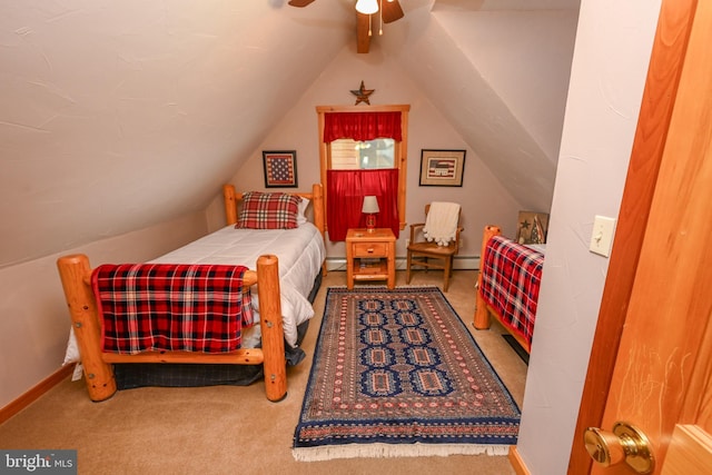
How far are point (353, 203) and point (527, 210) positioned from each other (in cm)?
196

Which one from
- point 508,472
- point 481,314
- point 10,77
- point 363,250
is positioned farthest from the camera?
point 363,250

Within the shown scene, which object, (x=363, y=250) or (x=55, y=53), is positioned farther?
(x=363, y=250)

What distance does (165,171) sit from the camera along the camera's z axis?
2084mm

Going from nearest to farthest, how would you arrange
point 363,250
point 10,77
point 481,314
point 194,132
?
point 10,77 < point 194,132 < point 481,314 < point 363,250

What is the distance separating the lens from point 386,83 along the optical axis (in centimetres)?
328

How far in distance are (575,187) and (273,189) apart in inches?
122

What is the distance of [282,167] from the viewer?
3.47 meters

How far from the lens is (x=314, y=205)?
11.3 ft

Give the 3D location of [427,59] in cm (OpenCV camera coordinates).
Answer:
(60, -150, 257)

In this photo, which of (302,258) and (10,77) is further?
(302,258)

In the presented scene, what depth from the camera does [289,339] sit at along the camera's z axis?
1703 mm

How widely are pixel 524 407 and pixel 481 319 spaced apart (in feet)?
3.93

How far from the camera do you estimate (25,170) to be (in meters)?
1.25

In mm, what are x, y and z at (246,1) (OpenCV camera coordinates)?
(-550, -1184, 1533)

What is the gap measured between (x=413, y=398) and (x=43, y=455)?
1755mm

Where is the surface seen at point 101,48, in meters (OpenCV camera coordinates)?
(-0.91, -0.67, 1.09)

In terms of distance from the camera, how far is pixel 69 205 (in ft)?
5.24

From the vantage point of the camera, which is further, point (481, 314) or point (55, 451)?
point (481, 314)

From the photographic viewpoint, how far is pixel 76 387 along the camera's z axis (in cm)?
181

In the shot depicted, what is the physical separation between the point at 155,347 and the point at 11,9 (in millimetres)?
1433

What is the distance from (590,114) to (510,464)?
1.44 m

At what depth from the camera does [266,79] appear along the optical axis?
2295 mm
